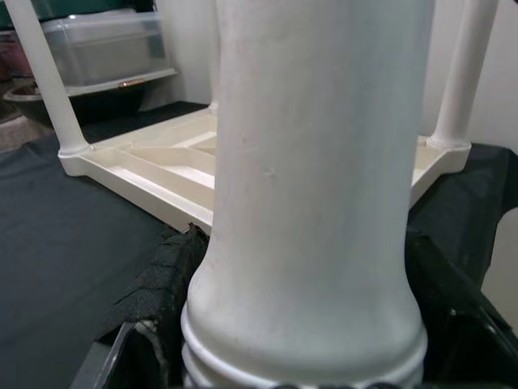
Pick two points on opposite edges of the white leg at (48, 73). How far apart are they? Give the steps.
True size ≈ 3.5 cm
Endpoints: (36, 78), (58, 70)
Apparent size = √((58 - 36)² + (78 - 70)²) = 23 px
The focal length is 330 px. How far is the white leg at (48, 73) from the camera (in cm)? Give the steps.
Distance from the camera = focal length · true size / apparent size = 330 · 3.5 / 23 = 50.2 cm
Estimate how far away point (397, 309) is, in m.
0.061
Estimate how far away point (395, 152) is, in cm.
6.0
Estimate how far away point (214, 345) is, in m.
0.059
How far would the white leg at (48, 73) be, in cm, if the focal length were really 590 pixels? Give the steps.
Distance from the camera = focal length · true size / apparent size = 590 · 3.5 / 23 = 89.8 cm
